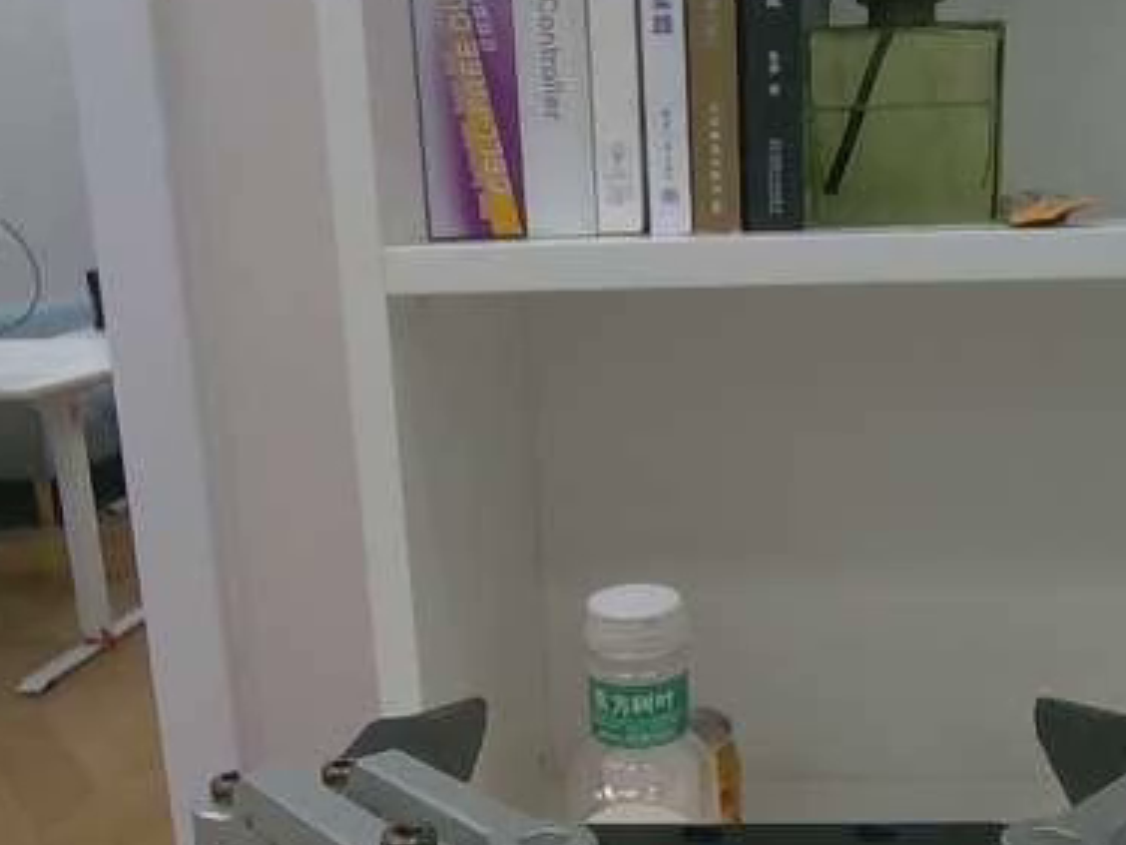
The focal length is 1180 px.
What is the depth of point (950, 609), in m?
0.717
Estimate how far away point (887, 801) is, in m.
0.715
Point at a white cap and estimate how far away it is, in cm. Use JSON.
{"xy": [633, 621], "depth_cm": 46.4}
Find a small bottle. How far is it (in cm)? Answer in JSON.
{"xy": [908, 151], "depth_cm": 54.0}
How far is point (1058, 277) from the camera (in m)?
0.435
